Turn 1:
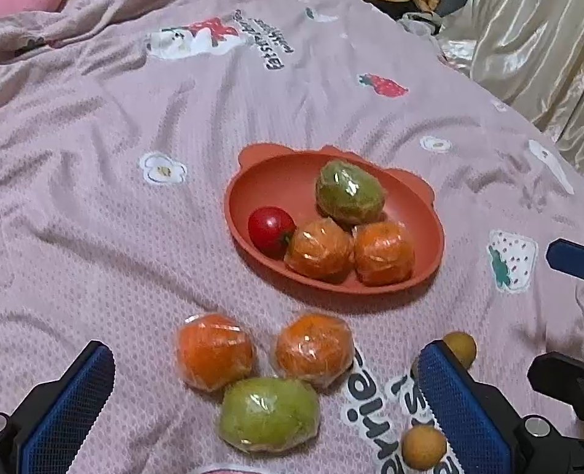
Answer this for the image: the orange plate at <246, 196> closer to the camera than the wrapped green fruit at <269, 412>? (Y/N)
N
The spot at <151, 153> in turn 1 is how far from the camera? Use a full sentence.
From where the picture was taken, the spot at <151, 153> in turn 1 is about 0.270 m away.
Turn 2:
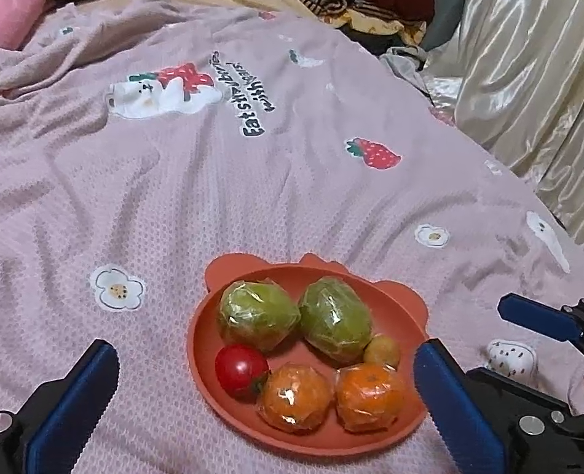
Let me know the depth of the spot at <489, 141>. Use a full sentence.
The spot at <489, 141> appears at a camera distance of 1.355 m.
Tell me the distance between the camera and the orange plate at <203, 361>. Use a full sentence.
From the viewpoint of this photo, the orange plate at <203, 361> is 0.201 m away.
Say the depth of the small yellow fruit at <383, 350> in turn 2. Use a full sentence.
The small yellow fruit at <383, 350> in turn 2 sits 0.228 m from the camera.
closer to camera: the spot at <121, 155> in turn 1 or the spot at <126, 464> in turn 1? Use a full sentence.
When the spot at <121, 155> in turn 1 and the spot at <126, 464> in turn 1 are compared by distance to the camera, the closer is the spot at <126, 464> in turn 1.
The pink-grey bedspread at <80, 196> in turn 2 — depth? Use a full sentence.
The estimated depth of the pink-grey bedspread at <80, 196> in turn 2 from the camera is 0.254 m.
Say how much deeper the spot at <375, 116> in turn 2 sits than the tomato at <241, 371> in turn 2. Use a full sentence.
The depth of the spot at <375, 116> in turn 2 exceeds that of the tomato at <241, 371> in turn 2 by 0.310 m.
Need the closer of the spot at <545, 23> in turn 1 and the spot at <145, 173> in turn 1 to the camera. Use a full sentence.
Weighing the spot at <545, 23> in turn 1 against the spot at <145, 173> in turn 1 for camera distance, the nearer is the spot at <145, 173> in turn 1.
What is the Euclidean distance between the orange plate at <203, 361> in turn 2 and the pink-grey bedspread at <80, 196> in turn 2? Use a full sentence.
A string stretched from the orange plate at <203, 361> in turn 2 to the pink-grey bedspread at <80, 196> in turn 2 would measure 0.159 m.
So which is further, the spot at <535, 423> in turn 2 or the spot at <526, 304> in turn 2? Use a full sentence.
Looking at the spot at <535, 423> in turn 2 and the spot at <526, 304> in turn 2, the one further back is the spot at <526, 304> in turn 2.
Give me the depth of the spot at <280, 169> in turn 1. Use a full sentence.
Along the camera's viewing axis, the spot at <280, 169> in turn 1 is 0.294 m out.
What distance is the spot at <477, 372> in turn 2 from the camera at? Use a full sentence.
The camera sees the spot at <477, 372> in turn 2 at a depth of 0.151 m.
